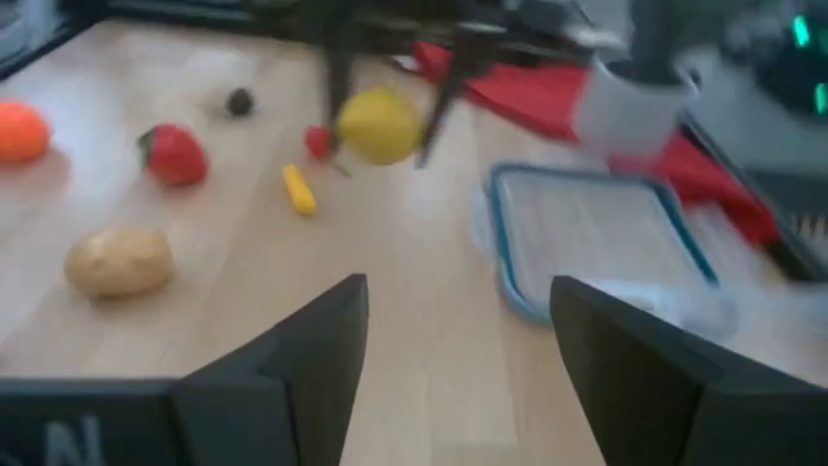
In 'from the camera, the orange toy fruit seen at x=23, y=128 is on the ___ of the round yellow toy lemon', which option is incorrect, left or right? right
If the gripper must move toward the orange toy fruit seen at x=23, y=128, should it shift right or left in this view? left
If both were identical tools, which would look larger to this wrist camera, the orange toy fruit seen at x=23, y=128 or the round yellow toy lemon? the round yellow toy lemon
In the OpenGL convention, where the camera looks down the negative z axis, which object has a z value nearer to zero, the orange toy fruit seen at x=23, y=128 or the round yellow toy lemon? the round yellow toy lemon
